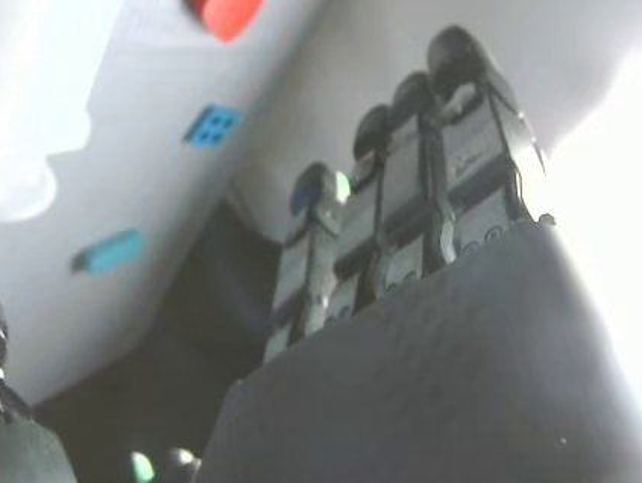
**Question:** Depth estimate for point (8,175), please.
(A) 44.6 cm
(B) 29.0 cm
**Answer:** (B)

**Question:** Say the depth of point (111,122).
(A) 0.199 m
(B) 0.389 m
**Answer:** (B)

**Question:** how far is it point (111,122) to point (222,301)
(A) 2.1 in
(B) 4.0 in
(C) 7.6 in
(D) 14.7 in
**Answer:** (D)

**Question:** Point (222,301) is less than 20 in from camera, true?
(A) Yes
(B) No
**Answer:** (B)

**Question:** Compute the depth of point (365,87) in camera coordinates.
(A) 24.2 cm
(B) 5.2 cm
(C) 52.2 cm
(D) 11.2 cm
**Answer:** (C)

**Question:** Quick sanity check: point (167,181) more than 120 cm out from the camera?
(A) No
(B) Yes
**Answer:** (A)

